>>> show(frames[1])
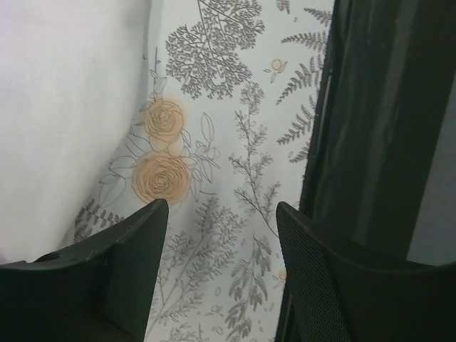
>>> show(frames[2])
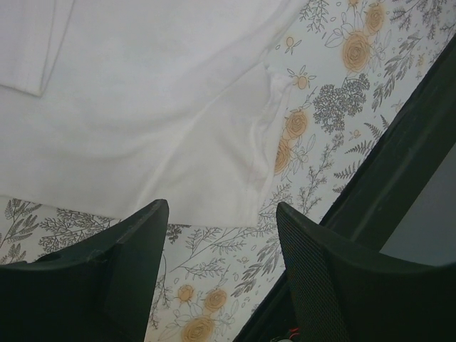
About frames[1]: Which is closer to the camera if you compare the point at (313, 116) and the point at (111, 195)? The point at (111, 195)
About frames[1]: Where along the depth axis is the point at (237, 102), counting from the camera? Roughly 19.9 centimetres
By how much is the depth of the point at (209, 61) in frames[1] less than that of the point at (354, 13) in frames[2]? 10.4 centimetres
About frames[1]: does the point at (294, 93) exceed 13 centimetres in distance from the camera Yes
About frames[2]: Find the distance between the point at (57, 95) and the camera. Roughly 20.6 centimetres
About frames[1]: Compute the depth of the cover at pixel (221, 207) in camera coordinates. Roughly 21.4 centimetres
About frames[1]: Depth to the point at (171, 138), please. Roughly 19.1 centimetres
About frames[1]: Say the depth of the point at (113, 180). Roughly 18.7 centimetres
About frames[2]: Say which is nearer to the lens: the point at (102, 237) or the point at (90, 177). The point at (102, 237)
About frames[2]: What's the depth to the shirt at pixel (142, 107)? Roughly 23.2 centimetres
